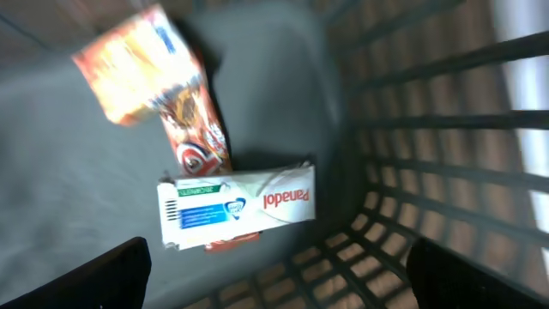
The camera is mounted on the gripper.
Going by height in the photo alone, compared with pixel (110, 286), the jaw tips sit higher.
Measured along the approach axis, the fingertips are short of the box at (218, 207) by 9.6 cm.
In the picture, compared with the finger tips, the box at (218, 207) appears higher.
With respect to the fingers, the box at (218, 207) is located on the left.
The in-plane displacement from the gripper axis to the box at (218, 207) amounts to 4.2 cm left and 5.3 cm down.
